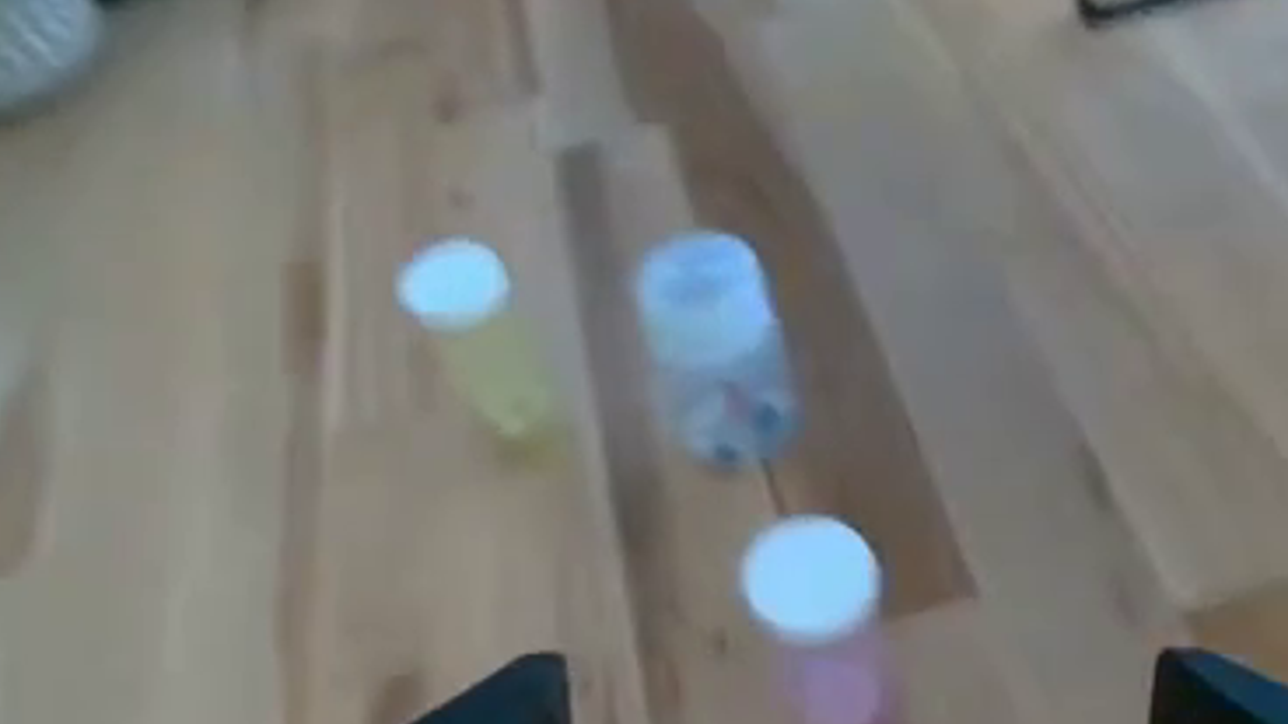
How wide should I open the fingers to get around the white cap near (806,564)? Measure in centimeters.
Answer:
It's about 2.8 cm across.
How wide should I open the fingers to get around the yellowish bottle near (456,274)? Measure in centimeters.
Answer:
It's about 2.4 cm across.
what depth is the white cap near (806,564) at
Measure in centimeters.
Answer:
The depth is 22.9 cm.
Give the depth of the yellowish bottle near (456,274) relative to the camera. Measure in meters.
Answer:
It's about 0.299 m away.
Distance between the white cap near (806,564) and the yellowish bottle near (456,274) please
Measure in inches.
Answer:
Just about 5.4 in.
